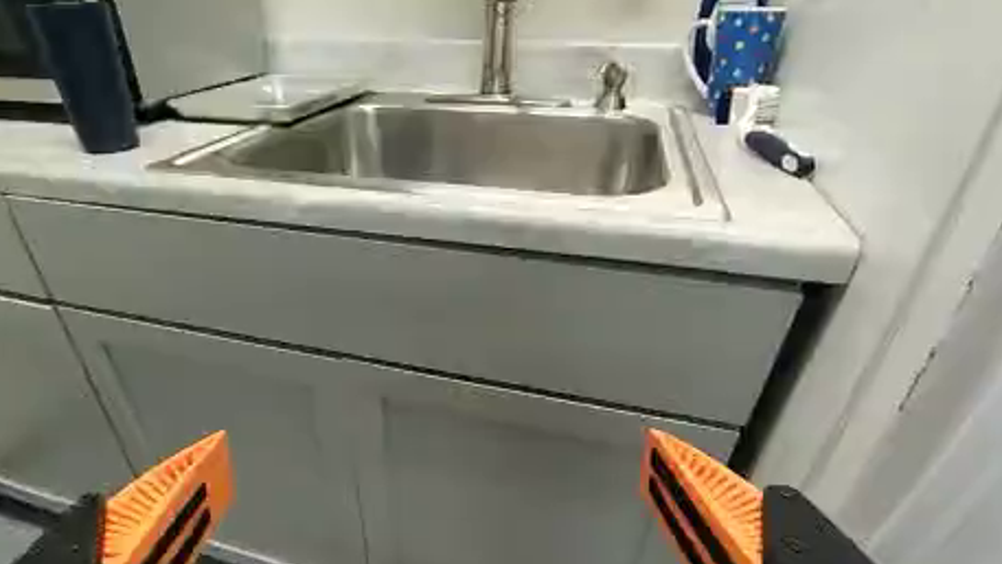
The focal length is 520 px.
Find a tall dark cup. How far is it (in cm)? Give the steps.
Location: (88, 75)
Edge pixels: (58, 85), (126, 62)
Span in the image = √((126 − 58)² + (85 − 62)²) = 72 px
True span ≈ 8.3 cm
Depth = focal length × true span / span in the image = 520 × 8.3 / 72 = 59.9 cm
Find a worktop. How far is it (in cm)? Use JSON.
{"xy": [652, 238], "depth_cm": 44.7}
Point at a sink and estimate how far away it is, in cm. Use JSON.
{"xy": [468, 150], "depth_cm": 91.5}
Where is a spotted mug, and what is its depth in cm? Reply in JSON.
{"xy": [746, 51], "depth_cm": 71.6}
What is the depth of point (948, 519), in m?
0.330
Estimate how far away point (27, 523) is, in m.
1.160
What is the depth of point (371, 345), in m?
0.610
